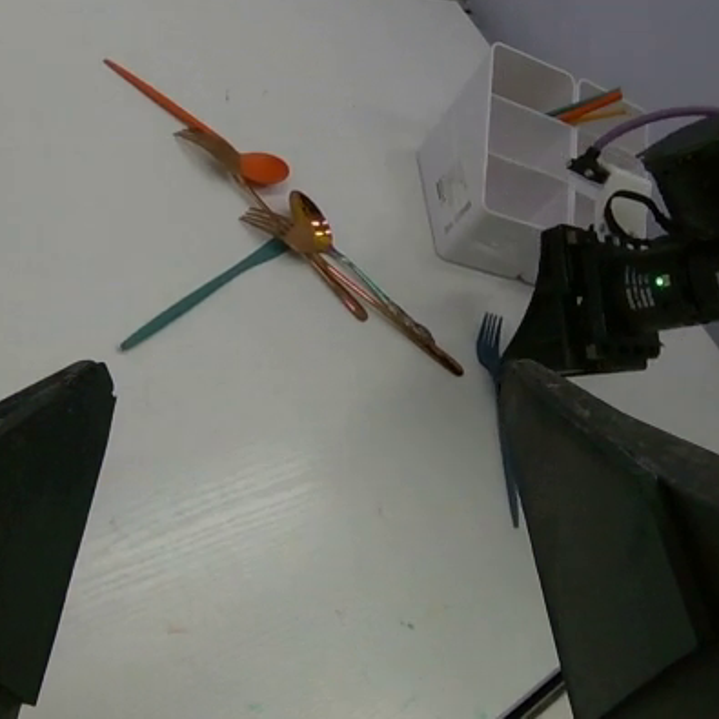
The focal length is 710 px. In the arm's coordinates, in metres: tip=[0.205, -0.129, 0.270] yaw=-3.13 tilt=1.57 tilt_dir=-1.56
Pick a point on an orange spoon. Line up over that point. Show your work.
Orange spoon: at (261, 168)
Going straight down, the gripper lands at: (68, 645)
Gap right in the picture ≈ 0.071 m
Gap up in the picture ≈ 0.357 m
Picture right, in the arm's axes = (cos(yaw), sin(yaw)) = (cos(-3.13), sin(-3.13)) = (-1.000, -0.012)
Picture up, in the arm's axes = (-sin(yaw), cos(yaw)) = (0.012, -1.000)
Move = gap right × picture right + gap up × picture up = 0.071 × (-1.000, -0.012) + 0.357 × (0.012, -1.000) = (-0.067, -0.358) m
Target = tip + move = (0.205, -0.129) + (-0.067, -0.358) = (0.138, -0.487) m
Length of the move = √((-0.067)² + (-0.358)²) = 0.364 m
Lined up before moving (within 0.02 m)? 0.364 ≥ 0.02, so no
